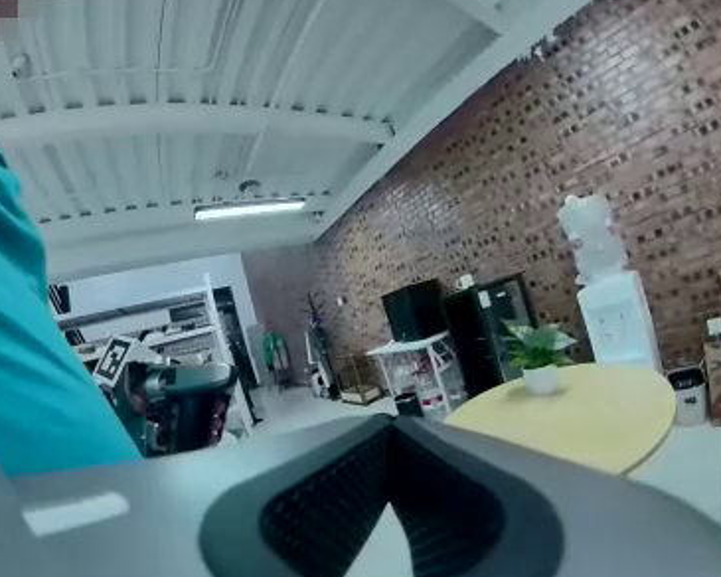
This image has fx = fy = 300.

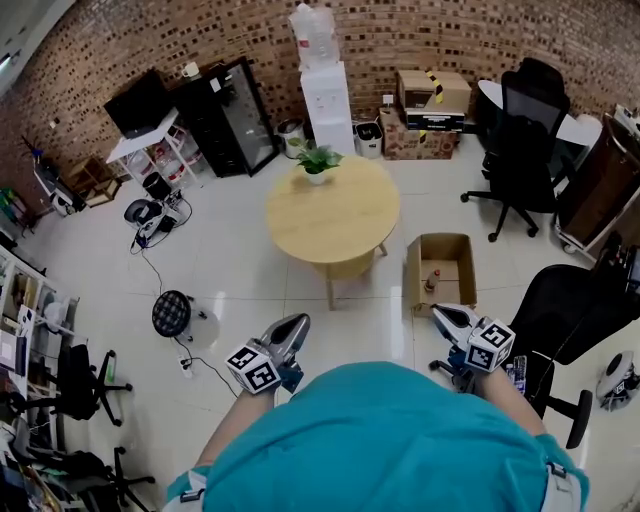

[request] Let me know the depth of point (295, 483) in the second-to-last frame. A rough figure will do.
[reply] 66 mm
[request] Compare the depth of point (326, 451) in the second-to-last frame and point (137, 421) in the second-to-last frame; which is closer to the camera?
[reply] point (326, 451) in the second-to-last frame
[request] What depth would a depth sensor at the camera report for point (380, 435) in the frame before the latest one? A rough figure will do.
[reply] 96 mm
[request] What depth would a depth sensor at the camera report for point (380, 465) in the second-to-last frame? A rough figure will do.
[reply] 98 mm
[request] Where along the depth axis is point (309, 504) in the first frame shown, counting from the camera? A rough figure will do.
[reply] 70 mm
